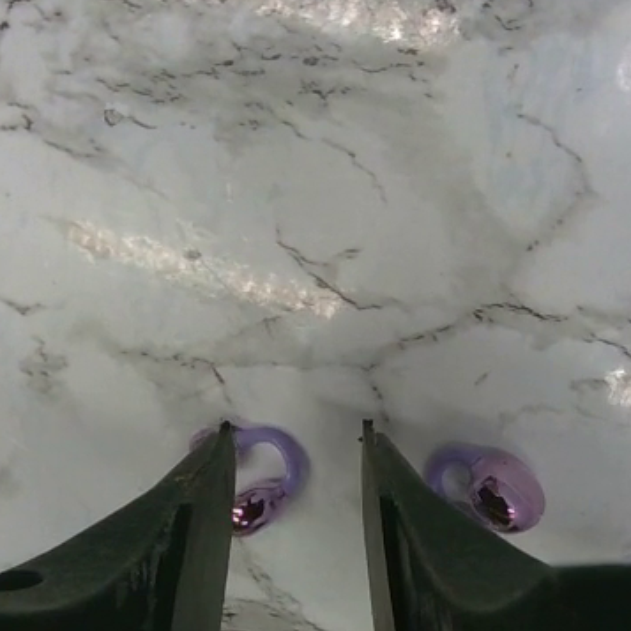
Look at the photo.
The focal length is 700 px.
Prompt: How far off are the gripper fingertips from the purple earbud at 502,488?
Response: 4.8 cm

